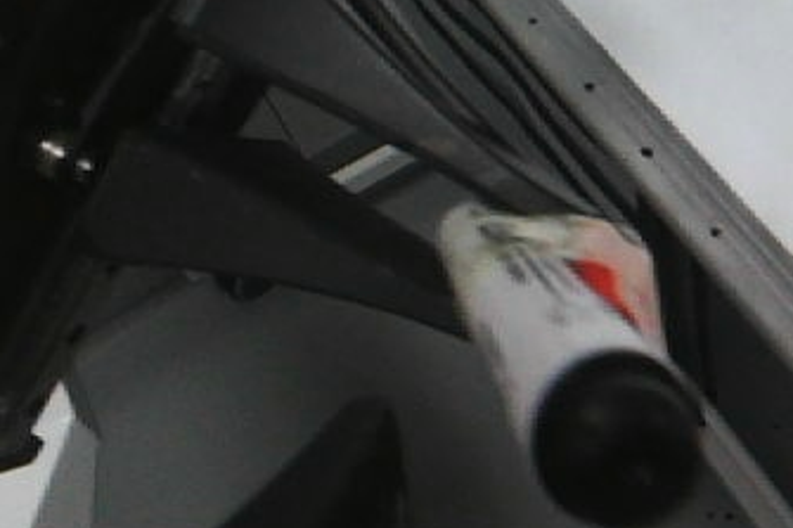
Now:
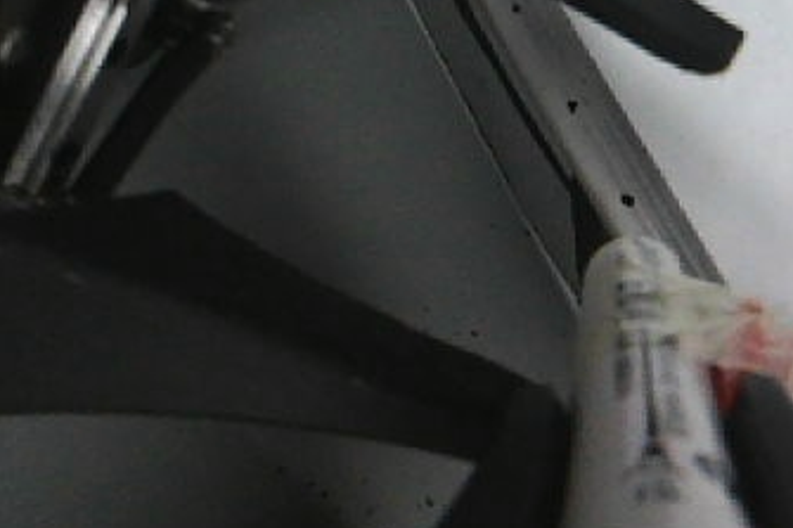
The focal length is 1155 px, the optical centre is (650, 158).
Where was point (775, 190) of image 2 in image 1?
[766, 100]
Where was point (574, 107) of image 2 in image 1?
[591, 88]
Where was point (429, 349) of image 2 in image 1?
moved
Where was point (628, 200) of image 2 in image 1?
[647, 152]
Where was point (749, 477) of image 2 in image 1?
on the gripper
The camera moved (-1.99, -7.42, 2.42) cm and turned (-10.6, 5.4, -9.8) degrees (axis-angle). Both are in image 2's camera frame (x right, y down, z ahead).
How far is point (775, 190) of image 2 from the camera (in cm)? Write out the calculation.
Match in image 1: (766, 100)
Lens distortion: small
Without the rotation = (766, 100) rotated by (10.6, -5.4, 9.8) degrees = (685, -105)
Parallax in y = -105 - 190 = -295 px
Pixels from centre = -105 - 158 = -263 px
Depth = (focal length × move down - pixels from centre × move ahead) / parallax = (1155 × (-7.42) - (-263) × 2.42) / (-295) = (-8570.1 - (-636.46)) / (-295) = -7933.64 / (-295) = 26.9 cm
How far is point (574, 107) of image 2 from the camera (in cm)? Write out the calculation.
Match in image 1: (591, 88)
Lens distortion: small
Without the rotation = (591, 88) rotated by (10.6, -5.4, 9.8) degrees = (510, -151)
Parallax in y = -151 - 107 = -258 px
Pixels from centre = -151 - 158 = -309 px
Depth = (focal length × move down - pixels from centre × move ahead) / parallax = (1155 × (-7.42) - (-309) × 2.42) / (-258) = (-8570.1 - (-747.78)) / (-258) = -7822.32 / (-258) = 30.3 cm
